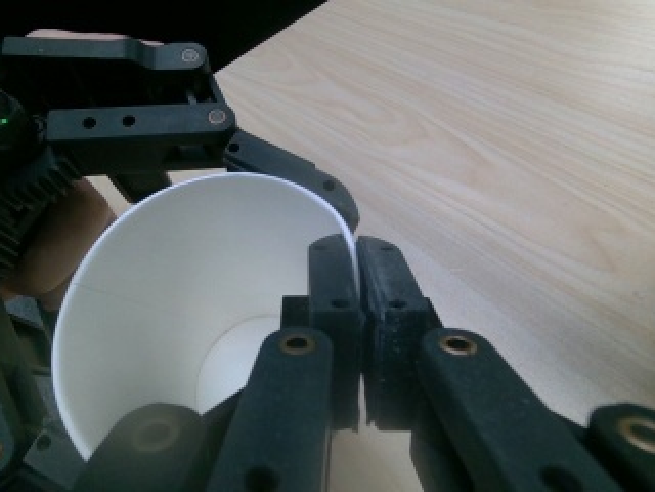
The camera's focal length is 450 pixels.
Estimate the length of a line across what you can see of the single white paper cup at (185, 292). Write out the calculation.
Physical size: about 6.6 cm
Opposite edges: (72, 439), (275, 177)
Size in pixels = sqrt((275 - 72)^2 + (439 - 177)^2) = 331 px
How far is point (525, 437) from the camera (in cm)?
5.1
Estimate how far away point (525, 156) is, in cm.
25.1
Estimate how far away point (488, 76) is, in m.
0.303
